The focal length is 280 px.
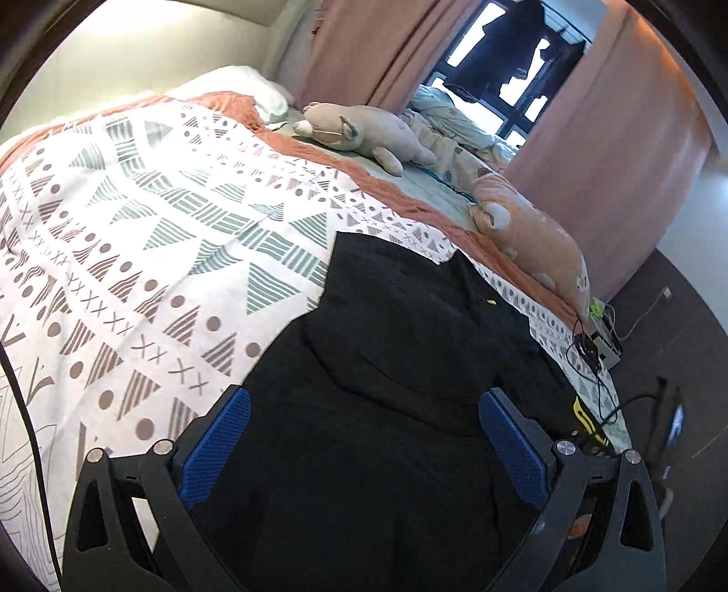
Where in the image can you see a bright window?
[466,45]

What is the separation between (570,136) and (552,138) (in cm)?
11.8

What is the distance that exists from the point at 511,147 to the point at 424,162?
0.800m

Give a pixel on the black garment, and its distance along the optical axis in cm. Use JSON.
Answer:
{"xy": [391, 364], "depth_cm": 28.8}

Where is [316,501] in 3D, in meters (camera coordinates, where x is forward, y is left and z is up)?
(0.166, 0.032, -0.139)

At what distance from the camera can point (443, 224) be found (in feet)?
2.460

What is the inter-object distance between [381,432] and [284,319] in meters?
0.151

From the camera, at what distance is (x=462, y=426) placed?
0.274m

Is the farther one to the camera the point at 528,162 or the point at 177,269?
the point at 528,162

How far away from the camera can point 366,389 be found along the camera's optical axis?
0.859 feet

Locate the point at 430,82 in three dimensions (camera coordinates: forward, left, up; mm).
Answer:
(1492, -502, 1643)

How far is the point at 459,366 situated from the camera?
33.3cm

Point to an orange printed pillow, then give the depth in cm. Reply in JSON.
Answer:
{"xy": [532, 232], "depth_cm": 81.4}

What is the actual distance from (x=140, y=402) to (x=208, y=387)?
0.061m

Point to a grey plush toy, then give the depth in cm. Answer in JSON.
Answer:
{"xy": [368, 135], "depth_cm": 83.8}

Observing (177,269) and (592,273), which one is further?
(592,273)

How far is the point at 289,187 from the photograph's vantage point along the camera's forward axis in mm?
466

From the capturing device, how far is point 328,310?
30.7 cm

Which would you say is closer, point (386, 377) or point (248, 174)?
point (386, 377)

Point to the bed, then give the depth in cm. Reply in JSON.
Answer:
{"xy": [150, 254], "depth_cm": 25.0}

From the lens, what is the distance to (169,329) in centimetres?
20.9

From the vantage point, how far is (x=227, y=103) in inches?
22.39
